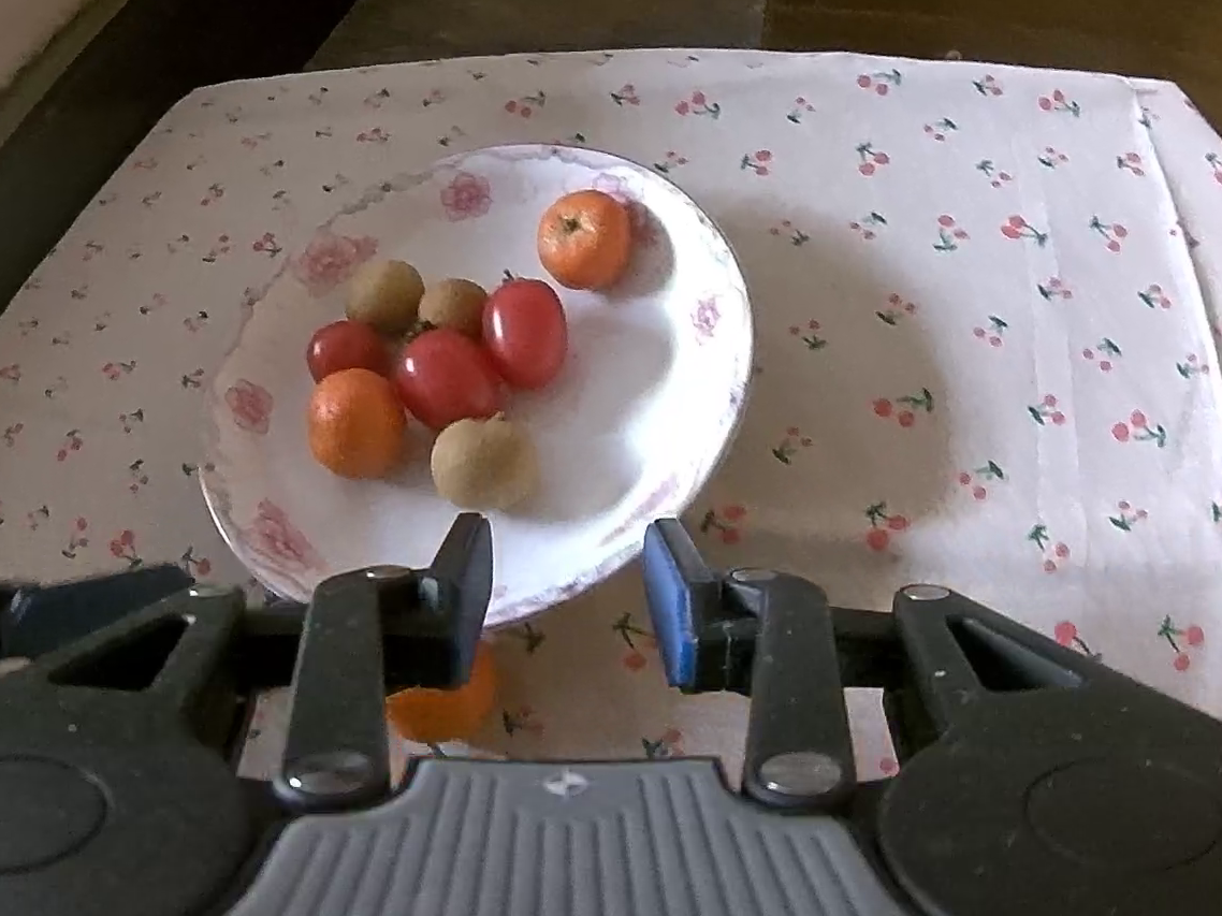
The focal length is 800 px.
To move the brown kiwi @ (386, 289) away from the middle of the image, do I slide it left or right?
Answer:
left
Where should a robot be, left or right of the brown kiwi, to pull it away from the side edge of the picture it's nearest?
Answer:
right
